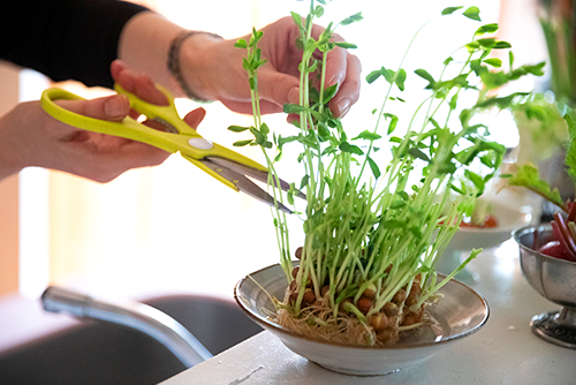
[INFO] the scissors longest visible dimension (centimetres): 20.2
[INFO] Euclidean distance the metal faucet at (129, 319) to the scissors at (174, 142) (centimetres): 19.8
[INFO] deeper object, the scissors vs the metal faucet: metal faucet
